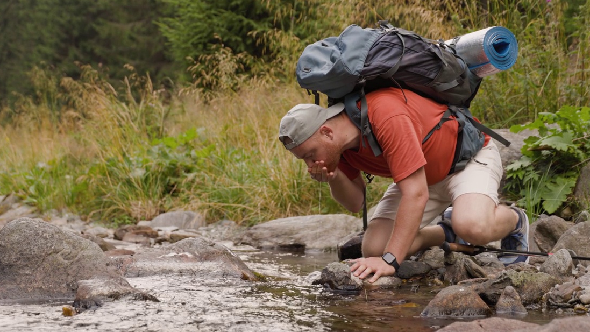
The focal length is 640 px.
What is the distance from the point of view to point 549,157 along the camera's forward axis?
4.77 m

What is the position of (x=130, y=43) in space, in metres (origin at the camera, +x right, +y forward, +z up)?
(-6.20, 24.30, 4.62)

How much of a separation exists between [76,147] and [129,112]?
1.09 meters

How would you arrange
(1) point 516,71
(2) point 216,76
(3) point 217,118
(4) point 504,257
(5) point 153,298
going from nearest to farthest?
(5) point 153,298 < (4) point 504,257 < (1) point 516,71 < (3) point 217,118 < (2) point 216,76

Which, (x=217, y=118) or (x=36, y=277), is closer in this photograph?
(x=36, y=277)

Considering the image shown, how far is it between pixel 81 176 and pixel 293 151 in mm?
4698

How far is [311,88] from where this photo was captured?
320 centimetres

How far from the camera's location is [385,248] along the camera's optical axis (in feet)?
11.4

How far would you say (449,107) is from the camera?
350 cm

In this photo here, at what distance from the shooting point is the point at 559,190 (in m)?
4.59

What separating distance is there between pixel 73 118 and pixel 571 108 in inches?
292

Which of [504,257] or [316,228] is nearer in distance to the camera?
[504,257]

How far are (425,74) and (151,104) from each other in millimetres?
5032

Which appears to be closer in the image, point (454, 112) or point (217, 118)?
point (454, 112)

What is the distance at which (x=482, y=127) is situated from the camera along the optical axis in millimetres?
3624

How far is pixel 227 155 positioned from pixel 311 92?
133 inches

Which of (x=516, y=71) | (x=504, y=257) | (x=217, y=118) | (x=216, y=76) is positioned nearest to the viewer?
(x=504, y=257)

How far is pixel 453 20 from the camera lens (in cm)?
604

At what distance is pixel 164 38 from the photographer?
77.6ft

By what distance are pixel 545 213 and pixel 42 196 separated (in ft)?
18.5

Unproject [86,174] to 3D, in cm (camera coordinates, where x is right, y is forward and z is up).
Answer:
(-233, 727, -10)

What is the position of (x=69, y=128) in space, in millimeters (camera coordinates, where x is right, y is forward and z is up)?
(-3400, 9785, 561)

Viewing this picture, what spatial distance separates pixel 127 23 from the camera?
25438 millimetres
